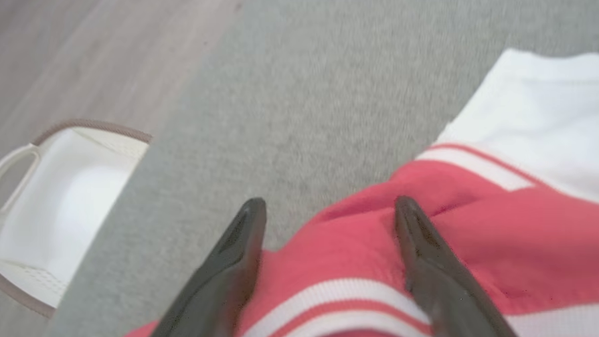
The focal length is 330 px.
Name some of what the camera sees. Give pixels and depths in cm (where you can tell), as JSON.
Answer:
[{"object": "wood floor", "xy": [69, 26], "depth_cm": 99.8}, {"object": "white basket", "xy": [45, 277]}]

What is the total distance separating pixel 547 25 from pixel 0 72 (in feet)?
4.252

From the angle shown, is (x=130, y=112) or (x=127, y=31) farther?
(x=127, y=31)

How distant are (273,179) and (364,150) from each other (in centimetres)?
4.6

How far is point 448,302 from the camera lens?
6.9cm

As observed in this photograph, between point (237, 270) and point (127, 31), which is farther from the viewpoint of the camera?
point (127, 31)

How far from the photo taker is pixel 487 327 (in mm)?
60

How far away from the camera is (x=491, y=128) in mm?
133

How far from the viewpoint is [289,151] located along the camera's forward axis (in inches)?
6.49

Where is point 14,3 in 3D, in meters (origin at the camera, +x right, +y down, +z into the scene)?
(-0.952, -0.554, 1.146)

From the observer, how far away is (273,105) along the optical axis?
0.589 feet

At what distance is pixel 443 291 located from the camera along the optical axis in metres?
0.072

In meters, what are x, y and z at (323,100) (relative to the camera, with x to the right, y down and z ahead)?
(0.013, -0.036, 0.174)

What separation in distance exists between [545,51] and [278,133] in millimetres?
142

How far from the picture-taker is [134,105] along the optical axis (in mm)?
770

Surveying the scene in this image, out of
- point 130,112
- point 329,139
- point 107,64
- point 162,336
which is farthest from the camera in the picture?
point 107,64

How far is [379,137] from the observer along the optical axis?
156mm

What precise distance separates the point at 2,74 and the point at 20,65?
0.200 feet
